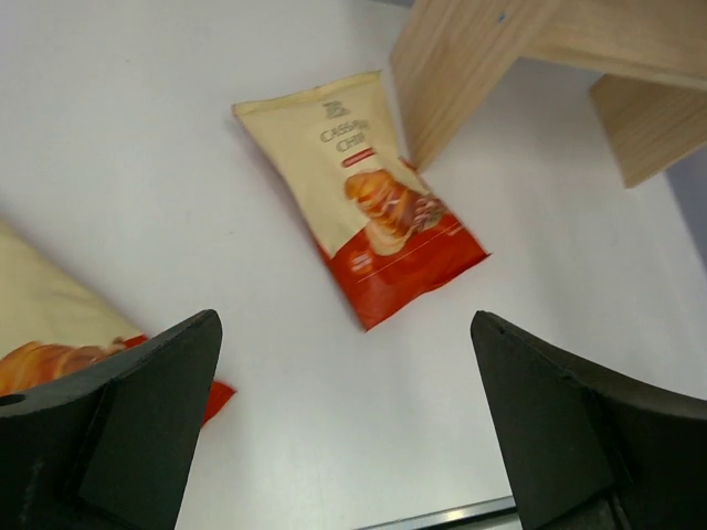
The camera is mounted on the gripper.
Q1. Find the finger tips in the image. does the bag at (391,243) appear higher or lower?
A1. Higher.

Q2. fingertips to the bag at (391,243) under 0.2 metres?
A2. Nope.

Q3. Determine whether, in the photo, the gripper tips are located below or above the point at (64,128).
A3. Below.

